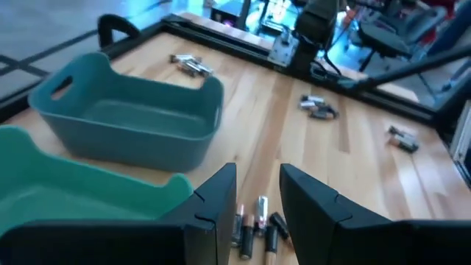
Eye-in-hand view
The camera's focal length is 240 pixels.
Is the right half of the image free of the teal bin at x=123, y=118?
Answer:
Yes
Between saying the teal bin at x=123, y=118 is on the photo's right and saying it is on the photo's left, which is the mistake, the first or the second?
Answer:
The first
